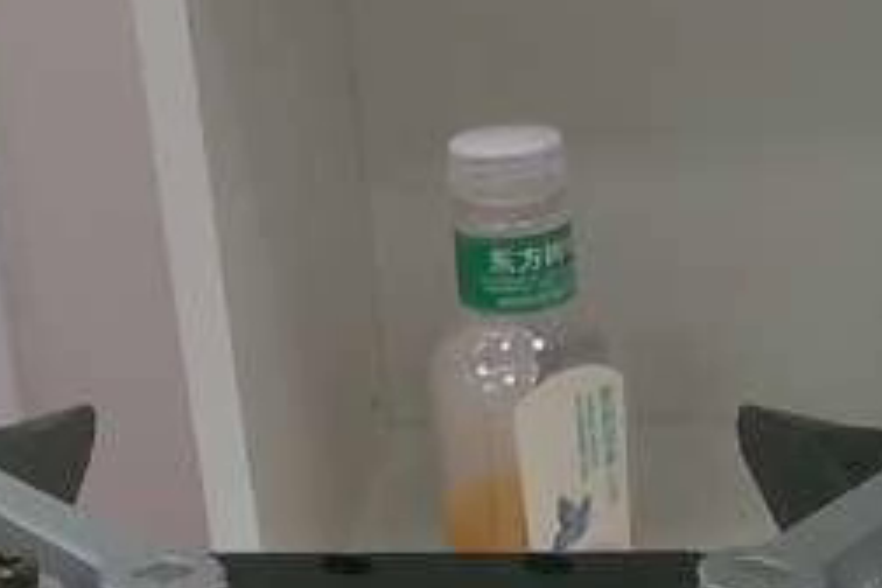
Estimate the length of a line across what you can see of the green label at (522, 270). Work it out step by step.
True size ≈ 3.9 cm
Edge pixels: (456, 275), (572, 267)
Size in the image = √((572 - 456)² + (275 - 267)²) = 116 px
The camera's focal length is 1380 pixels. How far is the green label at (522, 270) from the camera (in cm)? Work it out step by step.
Depth = focal length · true size / size in the image = 1380 · 3.9 / 116 = 46.4 cm
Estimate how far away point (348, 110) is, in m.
0.667
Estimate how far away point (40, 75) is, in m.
0.730
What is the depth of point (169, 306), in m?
0.748
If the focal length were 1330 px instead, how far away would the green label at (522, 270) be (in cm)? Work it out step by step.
Depth = focal length · true size / size in the image = 1330 · 3.9 / 116 = 44.7 cm
